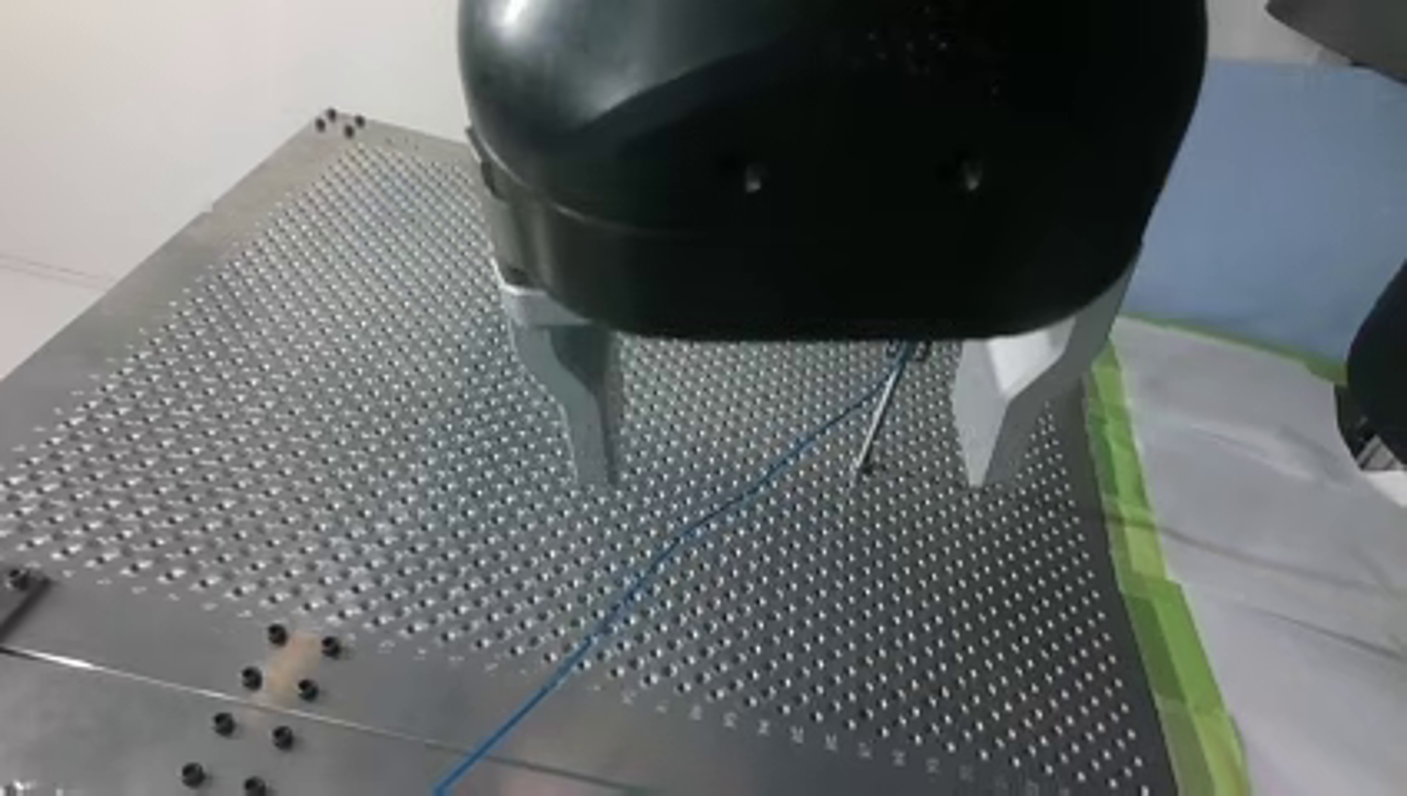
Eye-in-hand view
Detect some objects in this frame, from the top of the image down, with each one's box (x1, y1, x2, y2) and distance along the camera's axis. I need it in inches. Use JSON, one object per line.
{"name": "green tape", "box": [1125, 312, 1347, 385], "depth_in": 43.7}
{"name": "blue cable", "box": [435, 342, 916, 796], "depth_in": 23.9}
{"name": "green tape", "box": [1088, 348, 1251, 796], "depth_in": 24.9}

